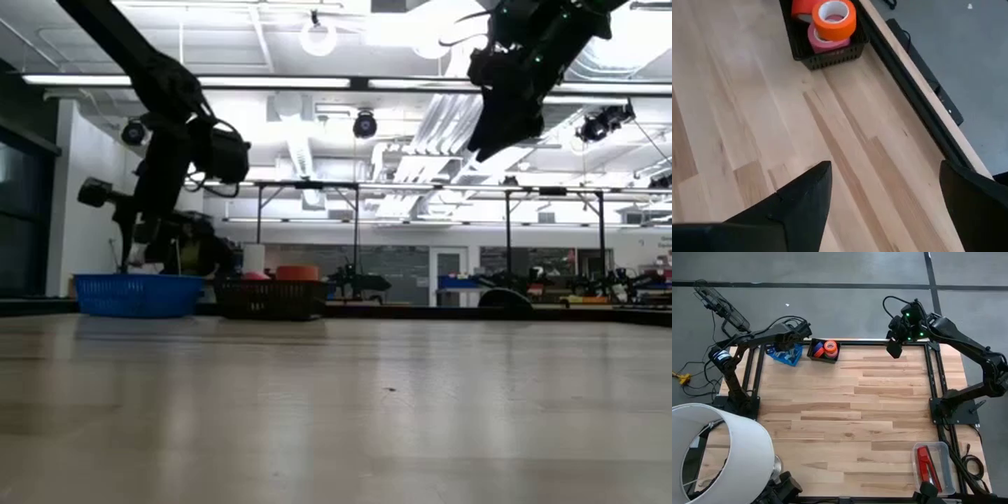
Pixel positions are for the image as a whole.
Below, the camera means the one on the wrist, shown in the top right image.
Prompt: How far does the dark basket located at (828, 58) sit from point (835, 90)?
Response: 49 millimeters

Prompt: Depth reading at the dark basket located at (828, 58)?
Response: 368 millimeters

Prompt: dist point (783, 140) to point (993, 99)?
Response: 1268 millimeters

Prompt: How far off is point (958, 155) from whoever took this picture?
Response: 309 millimeters

